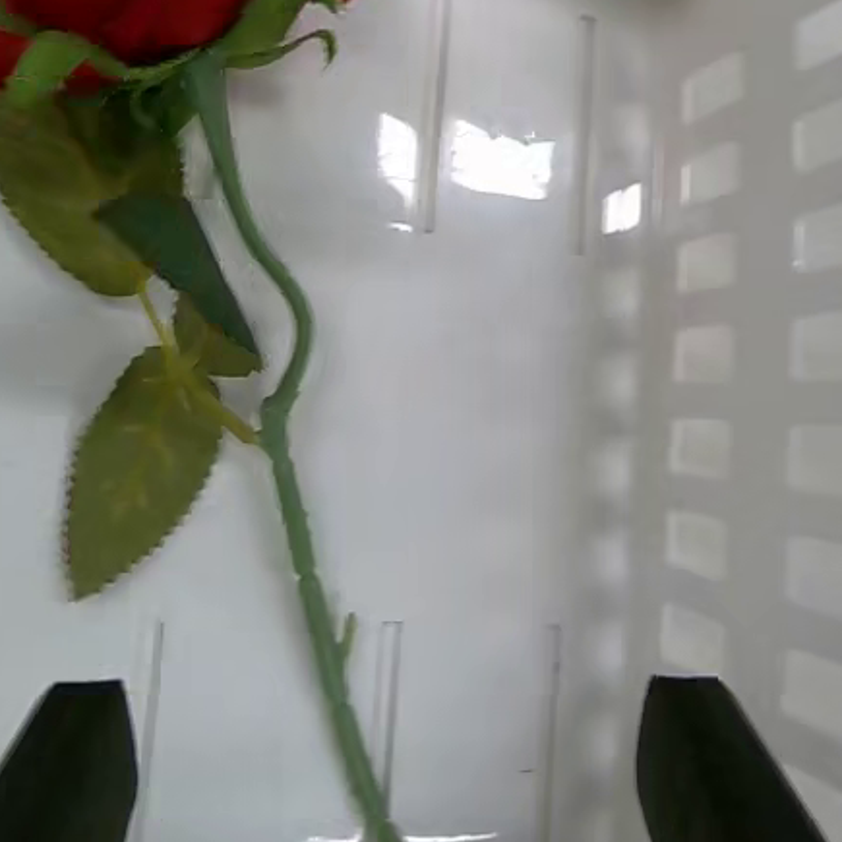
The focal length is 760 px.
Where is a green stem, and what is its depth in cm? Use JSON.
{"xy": [204, 80], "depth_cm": 16.2}
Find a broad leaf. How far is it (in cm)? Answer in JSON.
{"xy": [150, 450], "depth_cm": 18.0}
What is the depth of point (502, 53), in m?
0.223
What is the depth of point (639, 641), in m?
0.206
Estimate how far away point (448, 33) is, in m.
0.220
